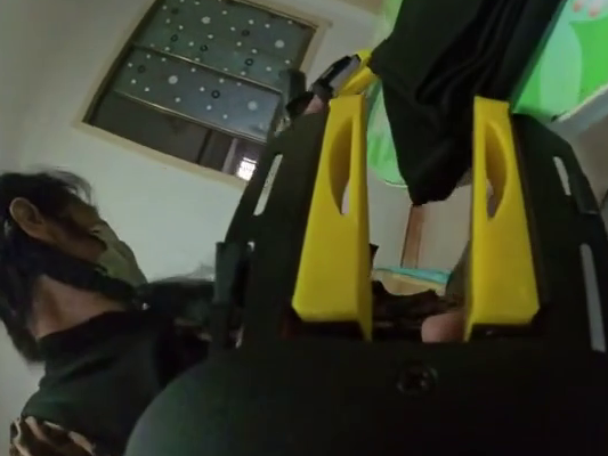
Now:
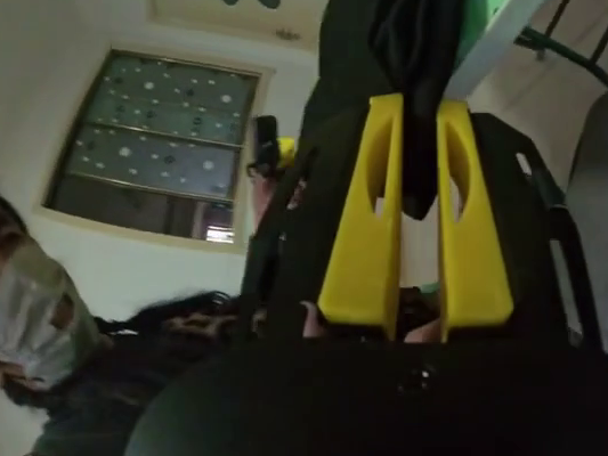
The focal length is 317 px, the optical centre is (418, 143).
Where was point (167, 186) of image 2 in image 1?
[209, 119]
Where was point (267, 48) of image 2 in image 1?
[328, 1]
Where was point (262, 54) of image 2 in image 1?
[322, 6]
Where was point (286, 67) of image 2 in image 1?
[344, 23]
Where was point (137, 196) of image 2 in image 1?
[178, 123]
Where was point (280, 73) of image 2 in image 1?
[336, 27]
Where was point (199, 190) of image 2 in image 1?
[239, 128]
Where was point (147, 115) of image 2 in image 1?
[200, 48]
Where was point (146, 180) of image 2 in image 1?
[190, 110]
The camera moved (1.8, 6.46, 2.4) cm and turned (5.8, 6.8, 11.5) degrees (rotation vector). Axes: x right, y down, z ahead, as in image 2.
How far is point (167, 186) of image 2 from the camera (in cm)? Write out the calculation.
Match in image 1: (209, 119)
Lens distortion: too large to triangulate
Estimated depth ≈ 209.3 cm
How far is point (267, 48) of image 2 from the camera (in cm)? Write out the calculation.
Match in image 1: (328, 1)
Lens distortion: too large to triangulate
Estimated depth ≈ 293.6 cm
